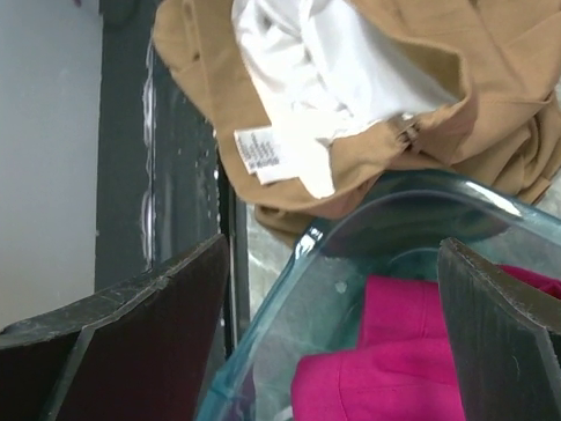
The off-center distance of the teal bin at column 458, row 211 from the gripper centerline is seven centimetres right.
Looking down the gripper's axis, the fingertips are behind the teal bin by eight centimetres.
